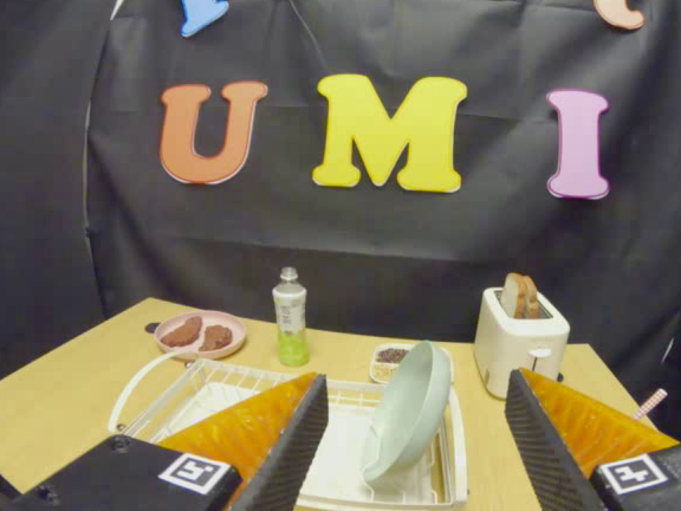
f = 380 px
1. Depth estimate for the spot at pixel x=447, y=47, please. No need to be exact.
The camera is 0.76 metres from the spot at pixel x=447, y=47.
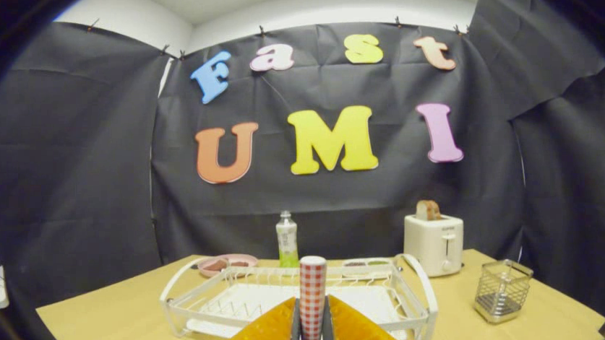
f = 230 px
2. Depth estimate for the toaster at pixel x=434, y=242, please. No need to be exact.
The camera is 0.49 metres from the toaster at pixel x=434, y=242.
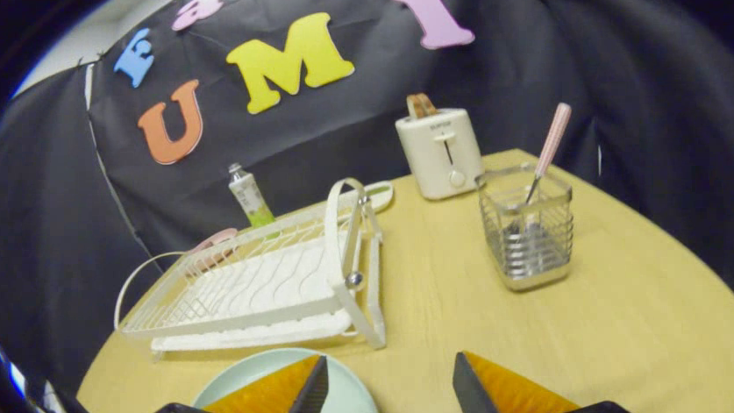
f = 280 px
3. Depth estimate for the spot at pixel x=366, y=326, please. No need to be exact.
The camera is 0.21 metres from the spot at pixel x=366, y=326.
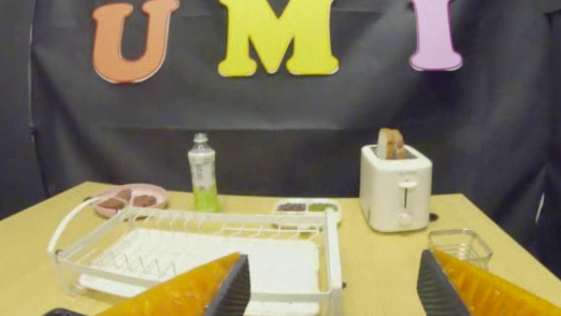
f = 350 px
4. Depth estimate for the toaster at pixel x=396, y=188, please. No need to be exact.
The camera is 0.64 metres from the toaster at pixel x=396, y=188.
